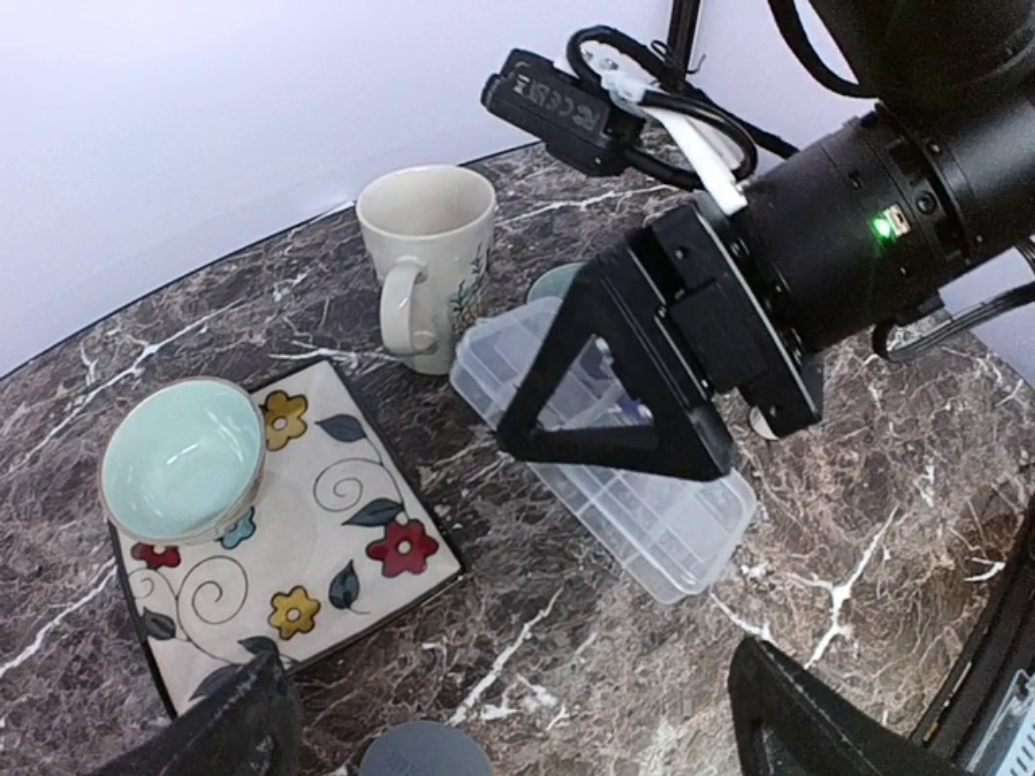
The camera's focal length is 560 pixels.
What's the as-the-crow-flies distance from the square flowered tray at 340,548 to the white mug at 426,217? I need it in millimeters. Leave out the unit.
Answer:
240
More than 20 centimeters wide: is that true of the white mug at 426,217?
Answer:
No.
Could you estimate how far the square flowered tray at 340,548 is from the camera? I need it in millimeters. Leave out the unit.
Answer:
330
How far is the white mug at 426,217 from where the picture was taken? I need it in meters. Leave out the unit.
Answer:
0.393
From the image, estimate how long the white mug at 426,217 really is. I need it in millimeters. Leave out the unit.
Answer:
154
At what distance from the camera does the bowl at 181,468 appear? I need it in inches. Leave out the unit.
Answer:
12.9
